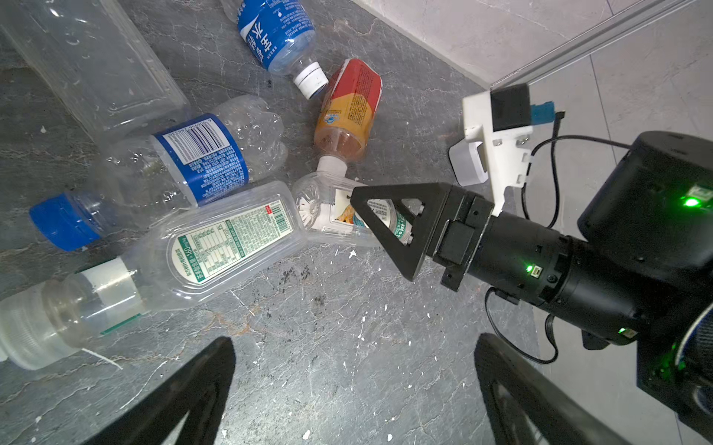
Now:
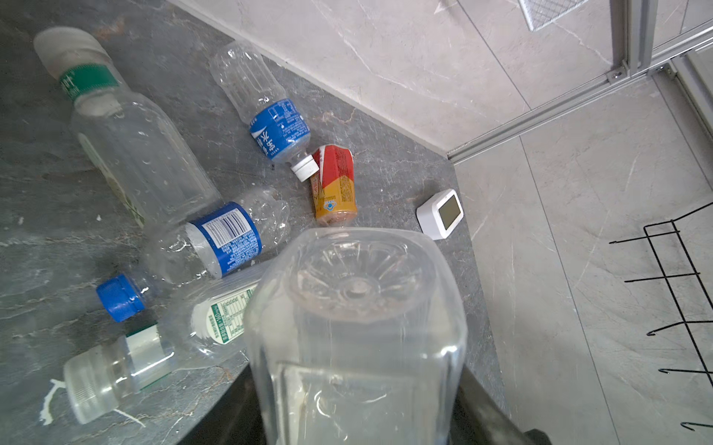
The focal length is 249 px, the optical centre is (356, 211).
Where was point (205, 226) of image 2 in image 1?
[167, 137]
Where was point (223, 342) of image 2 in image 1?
[198, 281]
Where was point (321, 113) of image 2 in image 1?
[332, 20]
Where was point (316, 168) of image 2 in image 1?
[324, 80]
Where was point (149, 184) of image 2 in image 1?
[79, 74]
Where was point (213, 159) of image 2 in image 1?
[191, 67]
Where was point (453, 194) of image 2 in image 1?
hidden
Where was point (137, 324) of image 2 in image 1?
[100, 257]
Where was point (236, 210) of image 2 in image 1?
[210, 121]
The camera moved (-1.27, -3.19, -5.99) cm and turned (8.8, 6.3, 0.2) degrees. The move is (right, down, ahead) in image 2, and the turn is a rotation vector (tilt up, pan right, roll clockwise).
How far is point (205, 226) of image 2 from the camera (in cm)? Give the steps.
Same point in image 1: (167, 137)
Lens distortion: small
With the camera's turn undone = (167, 137) rotated by (-8.8, -6.3, -0.2) degrees = (127, 173)
Disparity in x = 127 - 205 = -78 px
Pixels from centre = 127 - 356 = -229 px
Depth = (focal length * move right - pixels from centre * move ahead) / disparity = (249 * (-1.27) - (-229) * (-5.99)) / (-78) = (-316.23 - 1371.71) / (-78) = -1687.94 / (-78) = 21.6 cm
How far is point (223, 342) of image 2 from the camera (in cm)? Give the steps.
Same point in image 1: (198, 281)
Lens distortion: small, but non-square pixels can throw off triangulation
Estimated depth ≈ 19.5 cm
